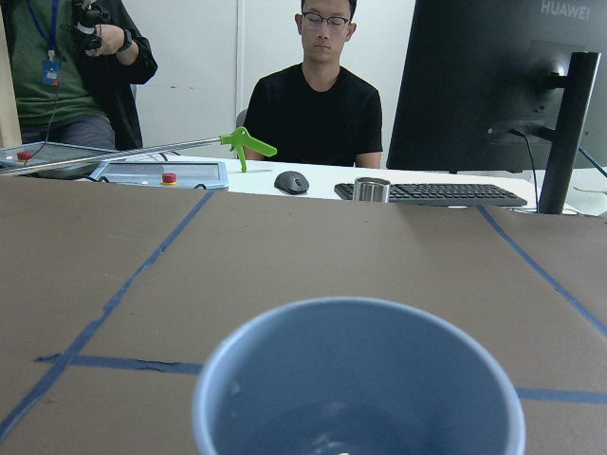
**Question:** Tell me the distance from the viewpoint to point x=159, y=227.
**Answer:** Roughly 20.3 inches.

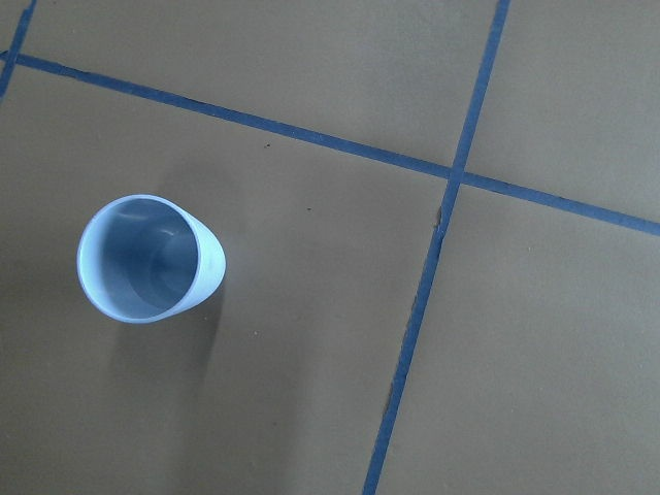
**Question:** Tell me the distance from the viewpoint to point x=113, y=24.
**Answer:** Roughly 16.4 inches.

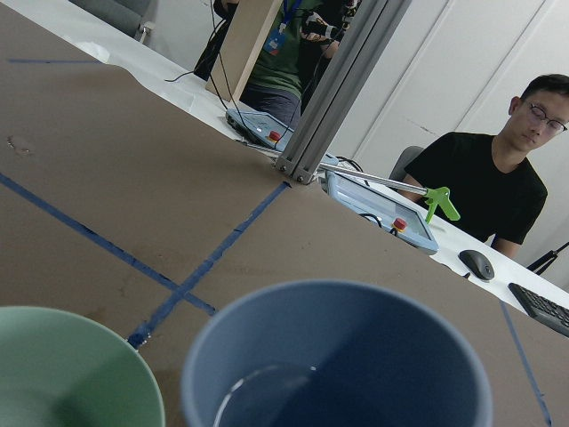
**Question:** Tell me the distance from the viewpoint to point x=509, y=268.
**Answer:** Roughly 49.3 inches.

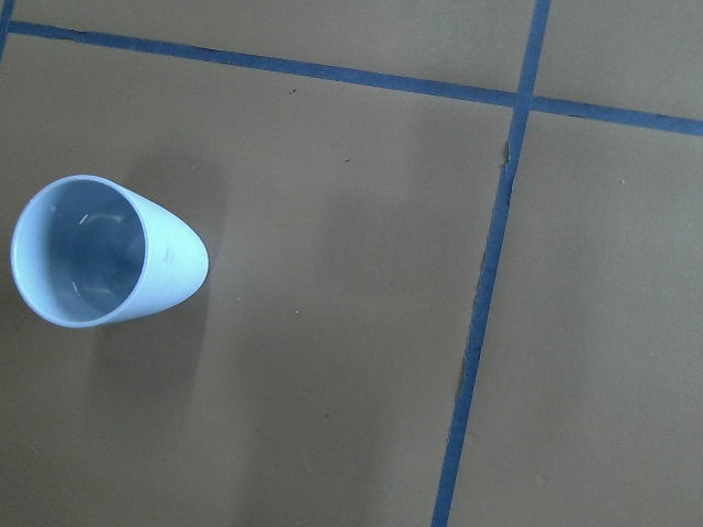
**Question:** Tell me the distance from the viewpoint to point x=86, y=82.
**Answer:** Roughly 15.0 inches.

